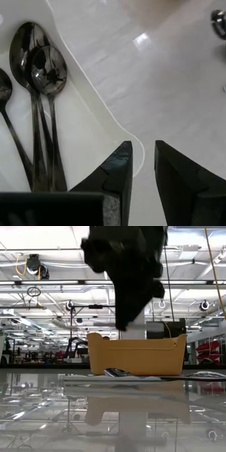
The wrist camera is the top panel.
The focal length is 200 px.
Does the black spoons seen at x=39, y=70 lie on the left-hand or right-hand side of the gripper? left
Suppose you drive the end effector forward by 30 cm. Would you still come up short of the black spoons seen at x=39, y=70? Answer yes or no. no
